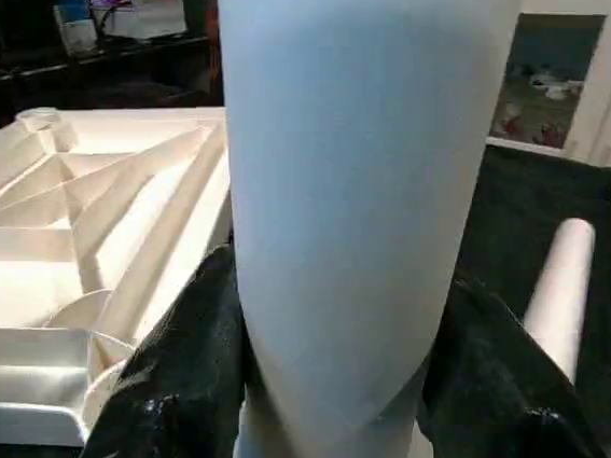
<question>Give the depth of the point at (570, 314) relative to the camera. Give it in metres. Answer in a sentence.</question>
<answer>The point at (570, 314) sits about 0.25 m away.</answer>
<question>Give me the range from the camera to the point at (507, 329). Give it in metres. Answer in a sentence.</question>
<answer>That's 0.07 m.</answer>
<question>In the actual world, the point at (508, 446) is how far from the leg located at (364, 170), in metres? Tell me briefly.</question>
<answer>Best guess: 0.04 m.</answer>
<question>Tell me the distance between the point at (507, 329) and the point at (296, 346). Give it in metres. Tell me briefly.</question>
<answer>Close to 0.03 m.</answer>
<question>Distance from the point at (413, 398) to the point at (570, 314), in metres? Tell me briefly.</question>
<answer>Around 0.22 m.</answer>
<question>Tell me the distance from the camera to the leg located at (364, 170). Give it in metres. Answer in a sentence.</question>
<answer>That's 0.05 m.</answer>
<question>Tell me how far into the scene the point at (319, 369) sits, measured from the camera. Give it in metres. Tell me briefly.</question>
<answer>Depth: 0.07 m.</answer>
